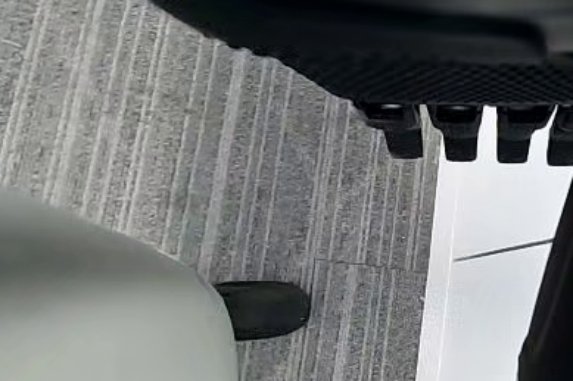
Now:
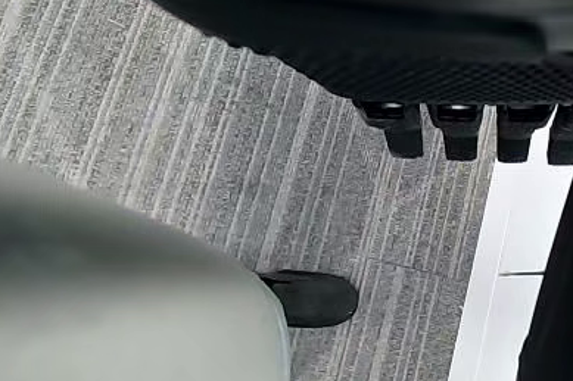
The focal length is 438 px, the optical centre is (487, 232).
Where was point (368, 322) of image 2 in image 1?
[325, 326]
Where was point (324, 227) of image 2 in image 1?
[265, 232]
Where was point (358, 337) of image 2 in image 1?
[316, 342]
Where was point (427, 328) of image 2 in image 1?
[389, 325]
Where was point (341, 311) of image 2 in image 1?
[292, 318]
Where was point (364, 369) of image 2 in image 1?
[326, 375]
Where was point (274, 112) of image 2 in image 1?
[195, 117]
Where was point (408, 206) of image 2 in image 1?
[354, 201]
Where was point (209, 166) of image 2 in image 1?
[131, 183]
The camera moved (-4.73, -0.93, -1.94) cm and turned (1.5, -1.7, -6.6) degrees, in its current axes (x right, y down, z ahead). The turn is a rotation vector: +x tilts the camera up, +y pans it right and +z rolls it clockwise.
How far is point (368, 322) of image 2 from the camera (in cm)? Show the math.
Match in image 1: (325, 326)
Lens distortion: small
Without the rotation = (325, 326) rotated by (-1.5, 1.7, 6.6) degrees = (328, 319)
Shift in x = 328 - 368 = -40 px
Pixels from centre = 328 - 487 = -159 px
Depth = (focal length * move right - pixels from centre * move ahead) / shift = (438 * (-4.73) - (-159) * (-1.94)) / (-40) = (-2071.74 - 308.46) / (-40) = -2380.2 / (-40) = 59.5 cm
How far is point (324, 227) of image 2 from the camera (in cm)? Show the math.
Match in image 1: (265, 232)
Lens distortion: small
Without the rotation = (265, 232) rotated by (-1.5, 1.7, 6.6) degrees = (282, 219)
Shift in x = 282 - 324 = -42 px
Pixels from centre = 282 - 487 = -205 px
Depth = (focal length * move right - pixels from centre * move ahead) / shift = (438 * (-4.73) - (-205) * (-1.94)) / (-42) = (-2071.74 - 397.7) / (-42) = -2469.44 / (-42) = 58.8 cm
